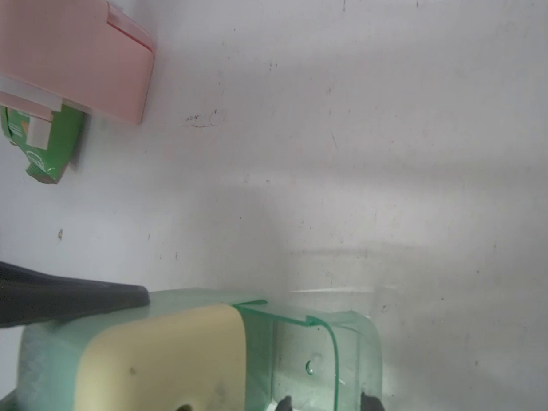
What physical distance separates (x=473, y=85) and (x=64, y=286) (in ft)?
0.53

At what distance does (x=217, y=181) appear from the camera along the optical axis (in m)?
0.18

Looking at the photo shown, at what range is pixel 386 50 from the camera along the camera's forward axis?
0.13 m

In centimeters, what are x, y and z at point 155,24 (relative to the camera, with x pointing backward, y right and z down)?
(-24.0, -8.4, -12.1)

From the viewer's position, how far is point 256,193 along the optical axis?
0.16 m

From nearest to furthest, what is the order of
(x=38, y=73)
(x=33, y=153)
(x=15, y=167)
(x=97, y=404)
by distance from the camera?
1. (x=97, y=404)
2. (x=38, y=73)
3. (x=33, y=153)
4. (x=15, y=167)

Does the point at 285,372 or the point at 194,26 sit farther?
the point at 194,26

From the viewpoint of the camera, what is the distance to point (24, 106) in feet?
0.68

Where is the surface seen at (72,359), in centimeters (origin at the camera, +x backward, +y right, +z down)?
(-9.0, -5.9, 4.3)

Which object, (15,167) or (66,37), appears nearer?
(66,37)

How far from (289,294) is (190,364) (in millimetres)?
57

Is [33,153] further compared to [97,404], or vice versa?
[33,153]

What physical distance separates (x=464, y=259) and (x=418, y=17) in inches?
3.62

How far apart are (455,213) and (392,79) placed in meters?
0.06

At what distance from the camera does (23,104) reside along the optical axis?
0.21 meters

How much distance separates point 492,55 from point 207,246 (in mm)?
153

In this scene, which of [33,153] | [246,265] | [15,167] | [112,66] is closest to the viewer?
[246,265]

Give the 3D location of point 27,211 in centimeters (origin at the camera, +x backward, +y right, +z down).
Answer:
(-34.0, -25.7, 0.9)

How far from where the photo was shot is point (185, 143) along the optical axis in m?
0.20

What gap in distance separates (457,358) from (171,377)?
0.10m

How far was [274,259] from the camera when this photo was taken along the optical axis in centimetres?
14.6

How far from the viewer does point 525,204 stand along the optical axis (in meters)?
0.09

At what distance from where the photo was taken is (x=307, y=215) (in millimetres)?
139
